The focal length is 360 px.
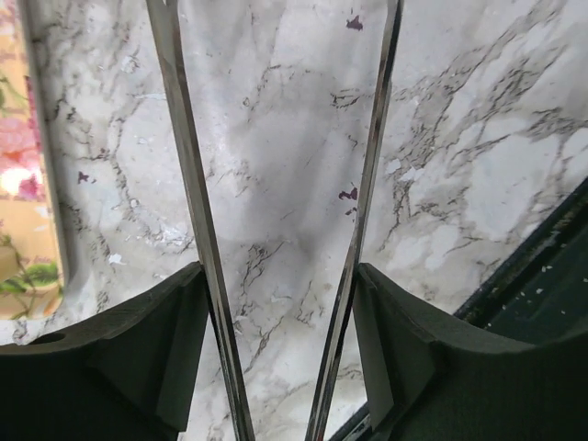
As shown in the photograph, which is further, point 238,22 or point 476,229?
point 476,229

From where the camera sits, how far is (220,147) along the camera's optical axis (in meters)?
0.178

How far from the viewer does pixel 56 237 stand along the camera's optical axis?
0.580 ft

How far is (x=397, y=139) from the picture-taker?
176 mm

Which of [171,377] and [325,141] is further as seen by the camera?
[325,141]

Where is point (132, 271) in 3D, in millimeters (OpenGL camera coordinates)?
(-92, -26, -201)

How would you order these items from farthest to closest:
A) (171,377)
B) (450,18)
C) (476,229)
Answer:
(476,229) > (450,18) > (171,377)

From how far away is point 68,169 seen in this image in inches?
7.18

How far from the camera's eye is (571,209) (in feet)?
0.613

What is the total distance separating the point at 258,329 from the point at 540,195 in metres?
0.170

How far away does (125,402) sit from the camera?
7.5cm

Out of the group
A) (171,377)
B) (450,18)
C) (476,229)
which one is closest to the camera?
(171,377)

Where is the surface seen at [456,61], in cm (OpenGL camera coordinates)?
(7.3, 7.5, -16.4)

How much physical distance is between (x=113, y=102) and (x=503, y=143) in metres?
0.191

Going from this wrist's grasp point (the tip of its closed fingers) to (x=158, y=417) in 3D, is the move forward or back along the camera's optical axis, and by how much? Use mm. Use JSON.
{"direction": "back", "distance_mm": 57}

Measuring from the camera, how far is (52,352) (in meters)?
0.055

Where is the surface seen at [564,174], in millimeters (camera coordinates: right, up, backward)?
(136, 26, -181)

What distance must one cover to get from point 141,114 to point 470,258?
18.6 cm

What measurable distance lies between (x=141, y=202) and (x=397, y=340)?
15.2 cm

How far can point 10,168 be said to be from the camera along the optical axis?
179 millimetres

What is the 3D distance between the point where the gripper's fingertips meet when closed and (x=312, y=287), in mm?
58

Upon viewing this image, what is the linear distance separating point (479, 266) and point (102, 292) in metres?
0.213

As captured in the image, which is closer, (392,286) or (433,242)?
(392,286)

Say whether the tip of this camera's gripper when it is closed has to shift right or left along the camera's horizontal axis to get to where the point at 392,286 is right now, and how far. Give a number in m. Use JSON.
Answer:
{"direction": "right", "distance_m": 0.036}

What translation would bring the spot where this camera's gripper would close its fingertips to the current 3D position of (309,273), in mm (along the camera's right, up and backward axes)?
(13, -8, -51)

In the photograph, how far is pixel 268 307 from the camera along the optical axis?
0.680ft

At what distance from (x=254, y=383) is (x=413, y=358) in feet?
0.576
